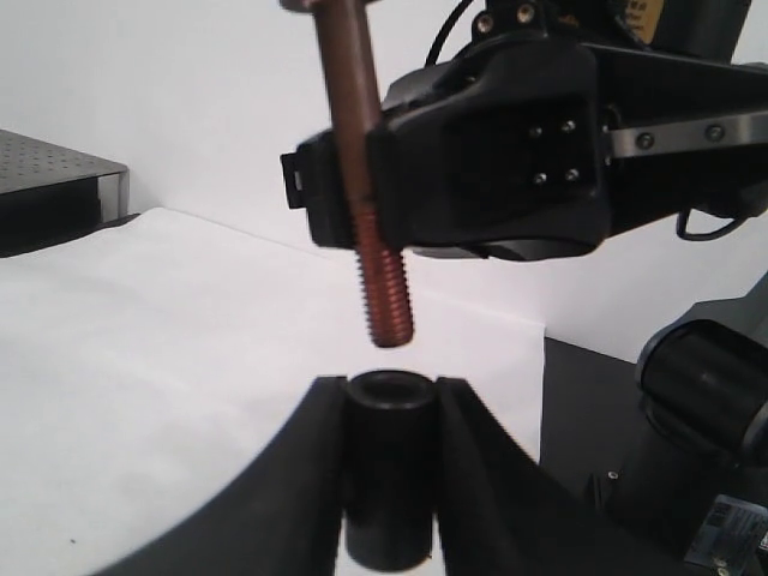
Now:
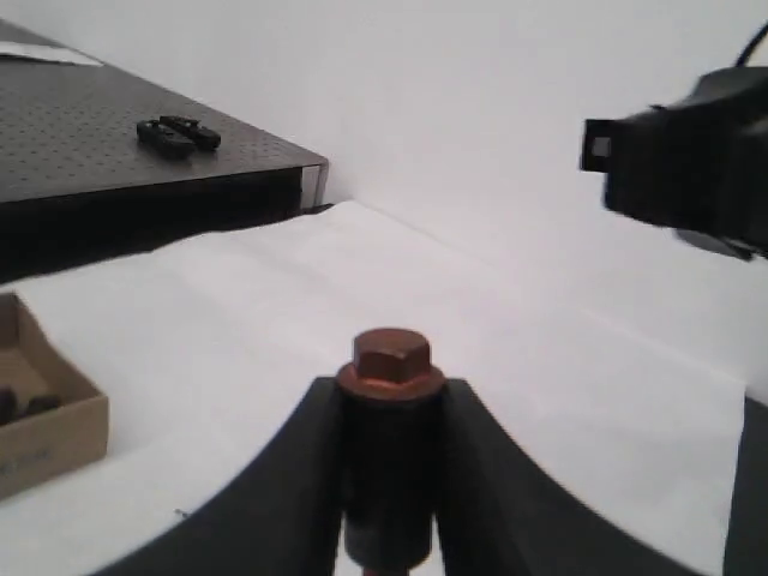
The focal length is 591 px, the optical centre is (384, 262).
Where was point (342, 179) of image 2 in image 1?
[145, 185]
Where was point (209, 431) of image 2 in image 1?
[10, 469]
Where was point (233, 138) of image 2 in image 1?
[10, 153]
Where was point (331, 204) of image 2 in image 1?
[138, 213]
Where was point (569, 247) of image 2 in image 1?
hidden
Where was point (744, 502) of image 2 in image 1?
[551, 423]
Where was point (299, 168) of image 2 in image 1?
[93, 178]
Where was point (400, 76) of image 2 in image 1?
[191, 72]
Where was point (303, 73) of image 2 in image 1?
[83, 77]
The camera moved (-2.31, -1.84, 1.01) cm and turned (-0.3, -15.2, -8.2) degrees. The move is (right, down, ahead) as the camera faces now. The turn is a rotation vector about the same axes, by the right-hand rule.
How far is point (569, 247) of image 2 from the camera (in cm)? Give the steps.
Same point in image 1: hidden, so can't triangulate
Depth ≈ 69.7 cm
